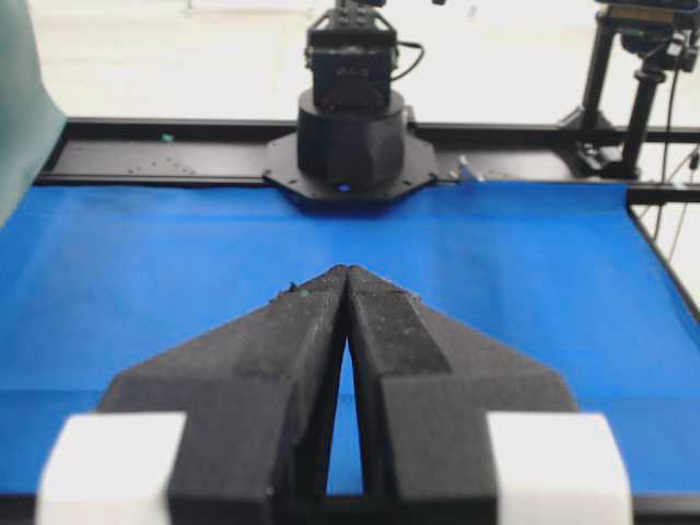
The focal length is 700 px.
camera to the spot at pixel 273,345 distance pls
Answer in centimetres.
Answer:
10.7 centimetres
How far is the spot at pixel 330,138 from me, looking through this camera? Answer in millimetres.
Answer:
746 millimetres
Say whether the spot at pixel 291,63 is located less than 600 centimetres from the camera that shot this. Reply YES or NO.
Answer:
YES
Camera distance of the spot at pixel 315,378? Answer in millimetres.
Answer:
119 millimetres
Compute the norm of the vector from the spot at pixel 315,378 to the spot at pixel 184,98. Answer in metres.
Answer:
2.839 metres
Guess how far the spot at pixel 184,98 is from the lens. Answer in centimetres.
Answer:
280.9 centimetres
